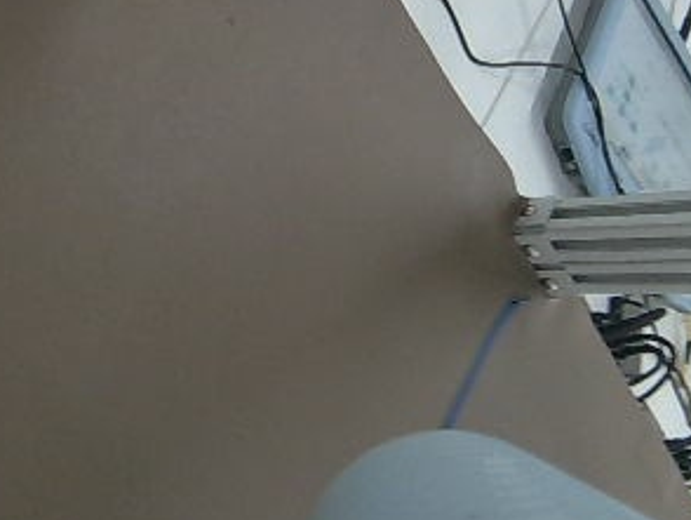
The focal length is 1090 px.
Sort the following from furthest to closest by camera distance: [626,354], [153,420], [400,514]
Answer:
1. [626,354]
2. [153,420]
3. [400,514]

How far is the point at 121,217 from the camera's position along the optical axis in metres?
0.48

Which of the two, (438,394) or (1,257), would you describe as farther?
(438,394)

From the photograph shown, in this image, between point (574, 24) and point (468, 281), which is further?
point (574, 24)

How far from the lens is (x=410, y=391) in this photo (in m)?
0.63

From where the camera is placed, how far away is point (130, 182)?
1.580 ft

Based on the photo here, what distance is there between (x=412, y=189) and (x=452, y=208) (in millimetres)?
40

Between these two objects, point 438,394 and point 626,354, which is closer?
point 438,394

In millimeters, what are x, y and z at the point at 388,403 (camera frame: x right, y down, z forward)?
(23, 79, 620)

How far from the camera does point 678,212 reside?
0.65 metres

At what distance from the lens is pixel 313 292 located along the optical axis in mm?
573

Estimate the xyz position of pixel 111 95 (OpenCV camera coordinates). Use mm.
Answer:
(-103, -73, 474)

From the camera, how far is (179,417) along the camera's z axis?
1.646 feet

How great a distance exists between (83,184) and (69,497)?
132 mm

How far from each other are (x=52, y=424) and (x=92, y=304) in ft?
0.17

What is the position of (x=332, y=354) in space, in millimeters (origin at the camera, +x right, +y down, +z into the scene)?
(-7, 49, 584)

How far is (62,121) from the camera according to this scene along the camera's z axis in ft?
1.49

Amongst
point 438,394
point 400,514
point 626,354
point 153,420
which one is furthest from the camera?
point 626,354

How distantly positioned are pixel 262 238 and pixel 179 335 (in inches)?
2.80

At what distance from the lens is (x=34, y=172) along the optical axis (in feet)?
1.45

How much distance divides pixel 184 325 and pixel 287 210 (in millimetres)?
91

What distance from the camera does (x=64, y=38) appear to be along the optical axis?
0.46 metres

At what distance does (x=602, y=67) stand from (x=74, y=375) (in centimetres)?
65.7
